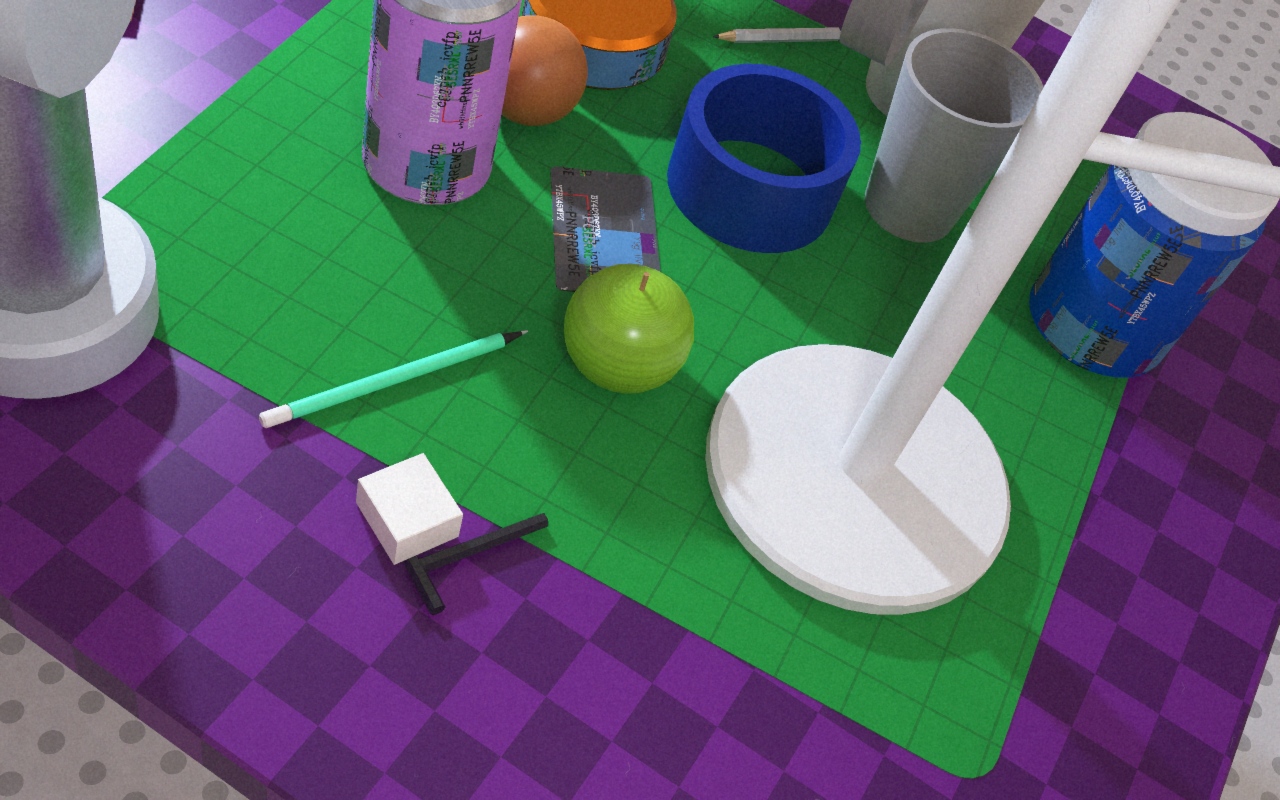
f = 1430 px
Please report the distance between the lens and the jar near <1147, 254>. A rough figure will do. The jar near <1147, 254> sits about 27 inches away.
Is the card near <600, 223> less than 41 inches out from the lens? Yes.
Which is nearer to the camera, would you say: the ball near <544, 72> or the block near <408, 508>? The closer one is the block.
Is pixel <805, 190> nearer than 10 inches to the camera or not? No.
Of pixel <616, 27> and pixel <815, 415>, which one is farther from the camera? Looks like pixel <616, 27>.
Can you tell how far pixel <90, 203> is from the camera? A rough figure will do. Looks like 23 inches.
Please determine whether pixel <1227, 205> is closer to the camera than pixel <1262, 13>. Yes.
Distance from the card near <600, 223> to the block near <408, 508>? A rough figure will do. Best guess: 8 inches.
